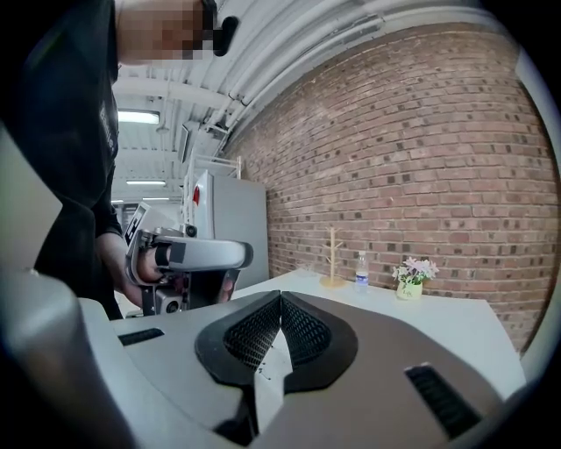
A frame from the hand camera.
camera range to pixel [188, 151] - 198.9 centimetres
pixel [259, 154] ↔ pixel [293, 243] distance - 102.9 centimetres
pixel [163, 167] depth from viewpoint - 258.2 centimetres
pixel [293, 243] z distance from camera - 108.2 centimetres
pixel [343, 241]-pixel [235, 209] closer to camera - Pixel [343, 241]
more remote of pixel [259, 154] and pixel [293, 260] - Pixel [259, 154]
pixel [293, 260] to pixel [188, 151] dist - 265.0 centimetres
